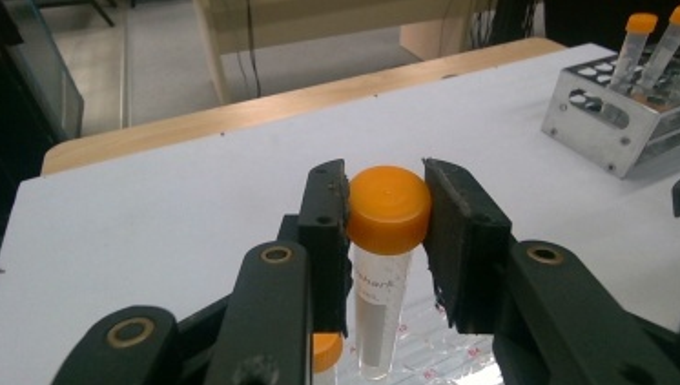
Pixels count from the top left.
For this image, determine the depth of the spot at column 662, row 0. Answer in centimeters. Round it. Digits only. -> 105
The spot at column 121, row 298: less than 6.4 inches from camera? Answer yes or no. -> no
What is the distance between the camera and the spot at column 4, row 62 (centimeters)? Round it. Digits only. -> 109
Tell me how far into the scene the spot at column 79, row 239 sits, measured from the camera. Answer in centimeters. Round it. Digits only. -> 33
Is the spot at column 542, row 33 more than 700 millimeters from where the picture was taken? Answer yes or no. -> yes
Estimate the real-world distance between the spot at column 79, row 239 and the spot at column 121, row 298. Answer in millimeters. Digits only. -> 82
